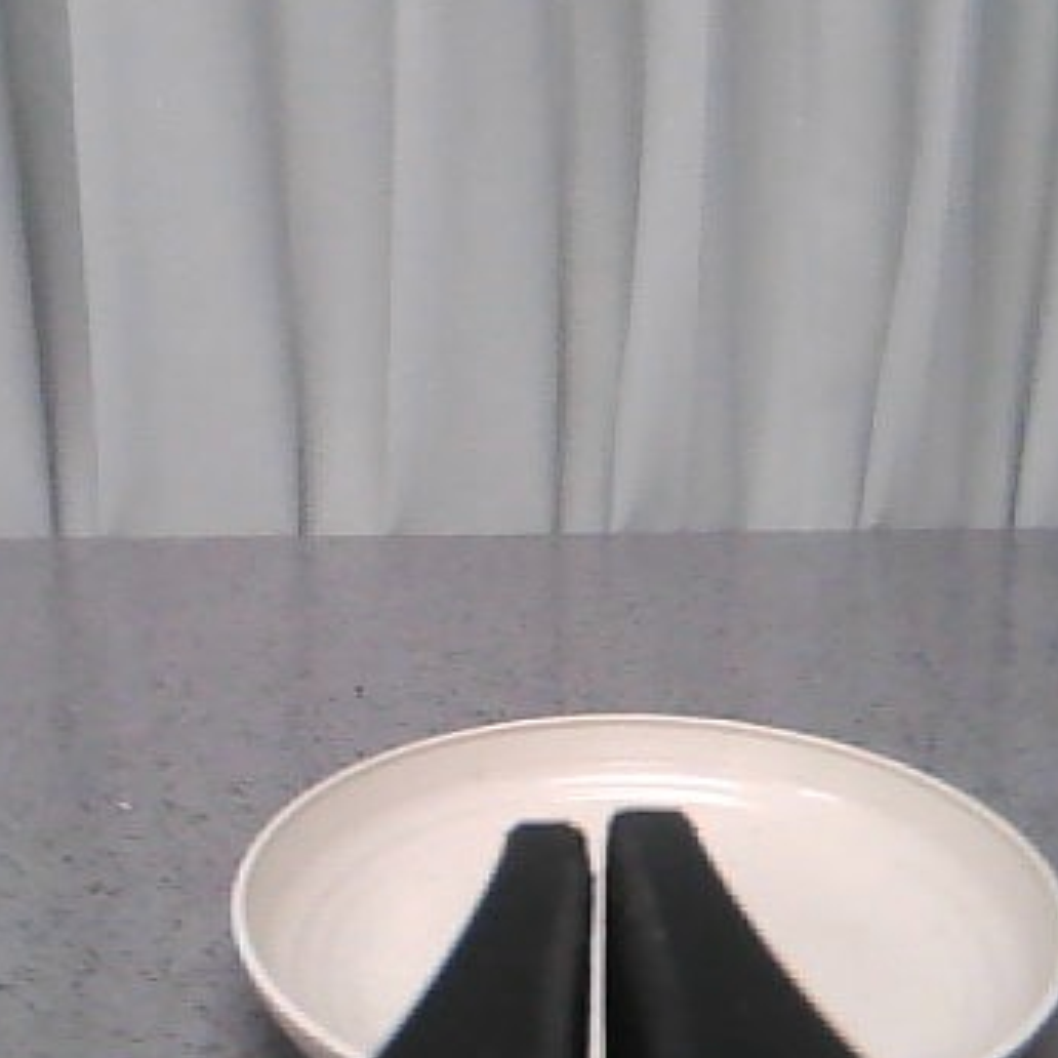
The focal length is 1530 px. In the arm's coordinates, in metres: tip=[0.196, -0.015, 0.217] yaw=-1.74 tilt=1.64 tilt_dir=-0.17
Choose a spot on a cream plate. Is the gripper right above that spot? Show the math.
Cream plate: pixel (893, 893)
Spot straight below the gripper: below the picture
Error right in the picture ≈ 0.077 m
Error up in the picture ≈ 0.241 m
Picture right, in the arm's axes = (cos(yaw), sin(yaw)) = (cos(-1.74), sin(-1.74)) = (-0.168, -0.986)
Picture up, in the arm's axes = (-sin(yaw), cos(yaw)) = (0.986, -0.168)
Move = error right × picture right + error up × picture up = 0.077 × (-0.168, -0.986) + 0.241 × (0.986, -0.168) = (0.225, -0.116) m
Target = tip + move = (0.196, -0.015) + (0.225, -0.116) = (0.421, -0.131) m
Length of the move = √(0.225² + (-0.116)²) = 0.253 m
Lined up (within 0.02 m)? 0.253 ≥ 0.02, so no
